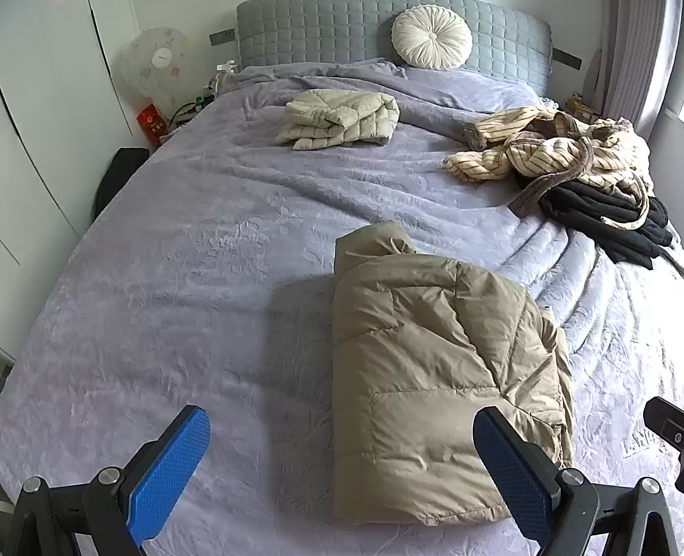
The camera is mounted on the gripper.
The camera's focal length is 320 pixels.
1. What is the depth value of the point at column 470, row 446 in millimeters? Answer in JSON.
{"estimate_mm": 249}
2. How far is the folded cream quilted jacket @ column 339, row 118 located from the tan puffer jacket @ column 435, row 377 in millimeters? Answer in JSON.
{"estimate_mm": 763}
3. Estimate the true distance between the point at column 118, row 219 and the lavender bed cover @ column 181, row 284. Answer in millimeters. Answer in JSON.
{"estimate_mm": 422}
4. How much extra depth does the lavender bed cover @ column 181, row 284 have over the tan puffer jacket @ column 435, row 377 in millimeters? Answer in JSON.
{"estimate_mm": 258}
